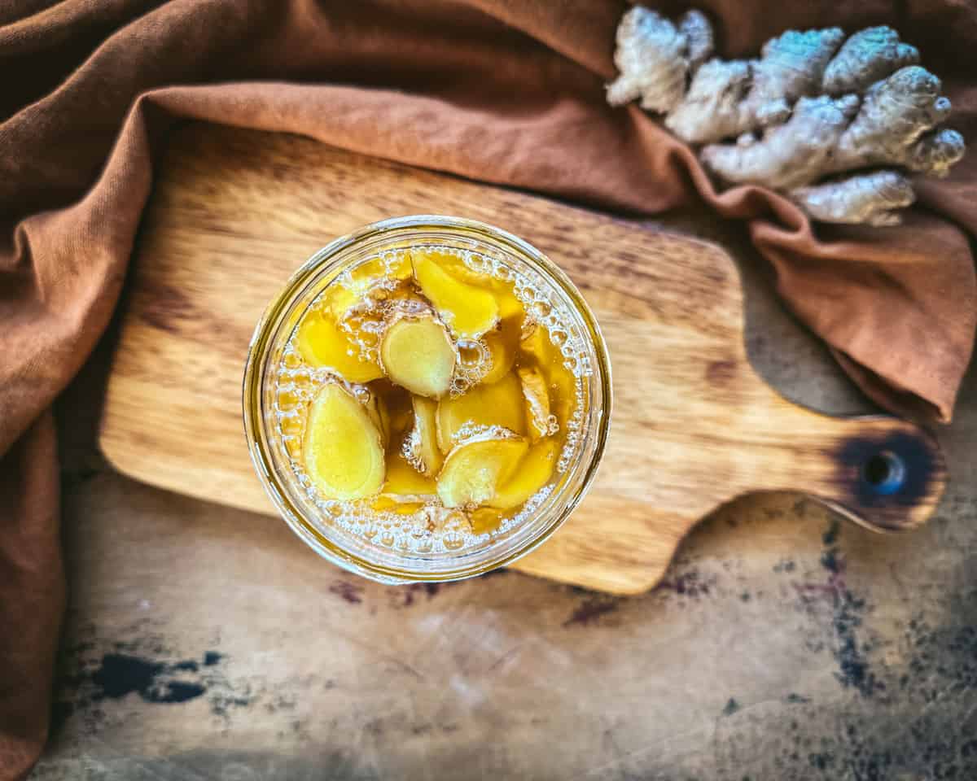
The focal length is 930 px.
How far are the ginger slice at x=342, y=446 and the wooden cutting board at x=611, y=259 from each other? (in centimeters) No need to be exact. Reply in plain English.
distance from the ginger slice at x=342, y=446 to the wooden cutting board at x=611, y=259 is roughly 10 cm
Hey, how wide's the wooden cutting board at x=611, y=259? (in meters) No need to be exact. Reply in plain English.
The wooden cutting board at x=611, y=259 measures 0.12 m across.
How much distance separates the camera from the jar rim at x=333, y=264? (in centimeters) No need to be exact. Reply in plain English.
The camera sees the jar rim at x=333, y=264 at a depth of 25 cm.
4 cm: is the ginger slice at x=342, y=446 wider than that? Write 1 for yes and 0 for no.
0
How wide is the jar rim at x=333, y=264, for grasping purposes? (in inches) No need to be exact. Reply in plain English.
The real-world width of the jar rim at x=333, y=264 is close to 4 in.
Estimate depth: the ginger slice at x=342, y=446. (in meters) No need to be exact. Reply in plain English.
Relative to the camera, the ginger slice at x=342, y=446 sits at a depth of 0.22 m.
